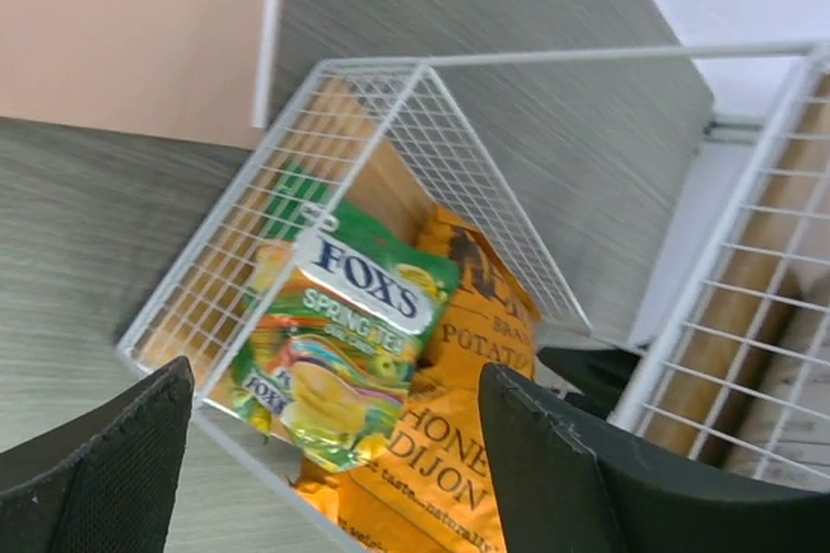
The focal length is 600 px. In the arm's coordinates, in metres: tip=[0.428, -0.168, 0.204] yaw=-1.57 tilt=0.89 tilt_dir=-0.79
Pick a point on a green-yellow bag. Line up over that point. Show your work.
Green-yellow bag: at (338, 335)
Where the gripper would land: (85, 245)
Gap right in the image: about 0.102 m
Gap up in the image: about -0.052 m
Image right, in the arm's axes = (cos(yaw), sin(yaw)) = (cos(-1.57), sin(-1.57)) = (0.001, -1.000)
Image up, in the arm's axes = (-sin(yaw), cos(yaw)) = (1.000, 0.001)
Move = gap right * image right + gap up * image up = 0.102 * (0.001, -1.000) + (-0.052) * (1.000, 0.001) = (-0.052, -0.102) m
Goal = tip + move = (0.428, -0.168) + (-0.052, -0.102) = (0.376, -0.270) m
Length of the move = sqrt((-0.052)^2 + (-0.102)^2) = 0.114 m
Lined up already (within 0.02 m)? 0.114 >= 0.02, so no
